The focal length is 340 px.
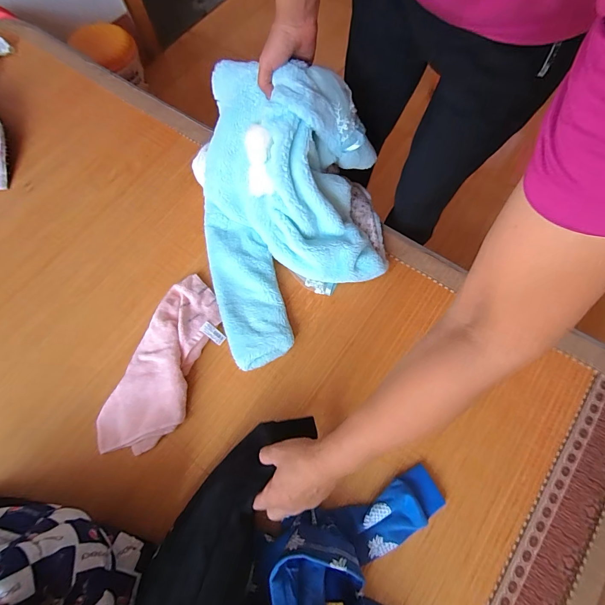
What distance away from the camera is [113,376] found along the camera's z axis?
643mm

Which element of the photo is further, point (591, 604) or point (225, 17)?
point (225, 17)

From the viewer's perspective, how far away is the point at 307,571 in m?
0.474

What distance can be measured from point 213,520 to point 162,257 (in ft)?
1.684

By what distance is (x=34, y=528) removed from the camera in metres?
0.437

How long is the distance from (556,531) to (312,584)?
14.90 inches

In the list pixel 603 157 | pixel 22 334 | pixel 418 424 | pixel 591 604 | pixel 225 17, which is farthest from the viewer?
pixel 225 17

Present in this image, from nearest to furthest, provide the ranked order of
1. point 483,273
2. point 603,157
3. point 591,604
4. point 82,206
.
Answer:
point 603,157
point 483,273
point 591,604
point 82,206

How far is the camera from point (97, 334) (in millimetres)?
677

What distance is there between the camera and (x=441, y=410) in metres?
0.284

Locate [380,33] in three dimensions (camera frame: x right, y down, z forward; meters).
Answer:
(0.136, -0.468, 0.592)

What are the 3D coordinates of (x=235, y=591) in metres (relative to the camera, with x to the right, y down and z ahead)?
(-0.083, 0.355, 0.418)

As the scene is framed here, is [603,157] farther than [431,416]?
No

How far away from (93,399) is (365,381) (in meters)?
0.506

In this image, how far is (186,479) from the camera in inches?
22.37

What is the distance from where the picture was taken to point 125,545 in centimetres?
48.6

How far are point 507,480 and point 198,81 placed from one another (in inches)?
74.97

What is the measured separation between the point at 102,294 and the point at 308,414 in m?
0.487

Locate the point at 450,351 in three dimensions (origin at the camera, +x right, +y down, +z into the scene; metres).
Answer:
(0.124, 0.041, 0.284)

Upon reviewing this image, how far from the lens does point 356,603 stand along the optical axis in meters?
0.466

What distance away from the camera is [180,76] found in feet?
5.197

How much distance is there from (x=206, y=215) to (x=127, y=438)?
0.447m

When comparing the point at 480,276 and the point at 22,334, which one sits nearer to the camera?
the point at 480,276
